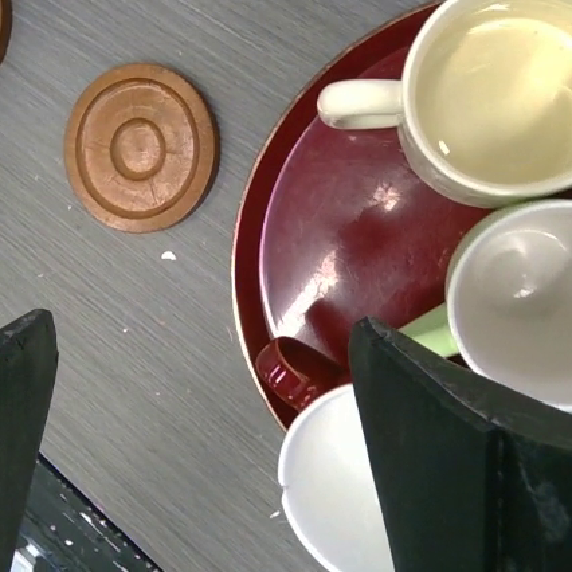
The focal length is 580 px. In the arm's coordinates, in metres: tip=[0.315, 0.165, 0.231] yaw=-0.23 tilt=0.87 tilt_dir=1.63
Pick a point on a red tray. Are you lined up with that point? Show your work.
Red tray: at (348, 232)
Where the gripper would land if lowered straight down: (321, 268)
Gap right in the picture ≈ 0.015 m
Gap up in the picture ≈ 0.022 m
Picture right, in the arm's axes = (cos(yaw), sin(yaw)) = (cos(-0.23), sin(-0.23)) = (0.974, -0.228)
Picture up, in the arm's axes = (-sin(yaw), cos(yaw)) = (0.228, 0.974)
Move = gap right * picture right + gap up * picture up = 0.015 * (0.974, -0.228) + 0.022 * (0.228, 0.974) = (0.020, 0.018) m
Goal = tip + move = (0.315, 0.165) + (0.020, 0.018) = (0.335, 0.183) m
Distance to move = sqrt(0.020^2 + 0.018^2) = 0.027 m
Lined up (within 0.02 m)? 0.027 >= 0.02, so no
